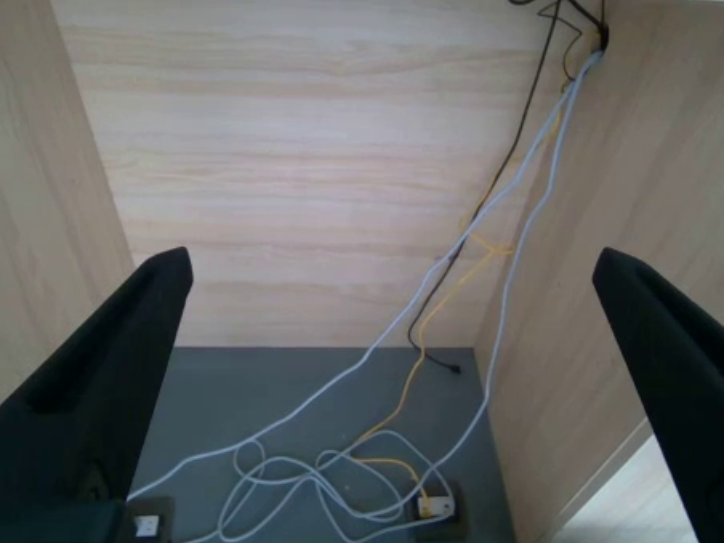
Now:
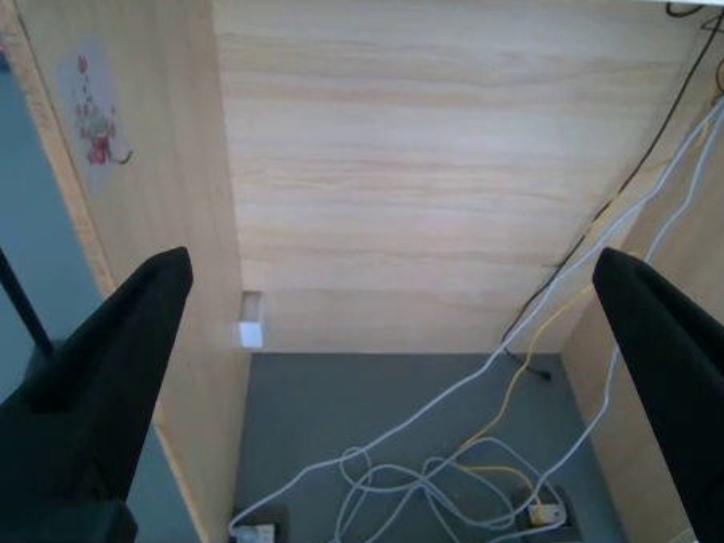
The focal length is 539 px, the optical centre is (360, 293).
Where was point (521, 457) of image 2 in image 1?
[417, 449]
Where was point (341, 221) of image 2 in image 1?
[223, 212]
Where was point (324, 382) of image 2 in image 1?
[229, 373]
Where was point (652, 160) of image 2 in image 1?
[522, 150]
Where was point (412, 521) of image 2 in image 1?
[297, 513]
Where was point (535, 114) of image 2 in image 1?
[394, 103]
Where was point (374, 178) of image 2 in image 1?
[245, 169]
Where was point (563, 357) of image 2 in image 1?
[475, 351]
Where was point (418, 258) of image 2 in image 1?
[308, 250]
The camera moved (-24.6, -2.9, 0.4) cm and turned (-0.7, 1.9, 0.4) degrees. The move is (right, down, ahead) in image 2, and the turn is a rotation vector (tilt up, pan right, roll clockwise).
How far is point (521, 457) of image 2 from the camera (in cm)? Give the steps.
Same point in image 1: (417, 449)
Lens distortion: small
Without the rotation = (417, 449) rotated by (0.7, -1.9, -0.4) degrees = (400, 441)
Shift in x = 400 - 521 = -121 px
Pixels from centre = 400 - 360 = 40 px
Depth = (focal length · move right - pixels from centre · move ahead) / shift = (539 · (-24.6) - 40 · 0.4) / (-121) = (-13259.4 - 16) / (-121) = -13275.4 / (-121) = 109.7 cm
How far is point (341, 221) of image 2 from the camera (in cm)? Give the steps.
Same point in image 1: (223, 212)
Lens distortion: small
Without the rotation = (223, 212) rotated by (0.7, -1.9, -0.4) degrees = (203, 206)
Shift in x = 203 - 341 = -138 px
Pixels from centre = 203 - 360 = -157 px
Depth = (focal length · move right - pixels from centre · move ahead) / shift = (539 · (-24.6) - (-157) · 0.4) / (-138) = (-13259.4 - (-62.8)) / (-138) = -13196.6 / (-138) = 95.6 cm
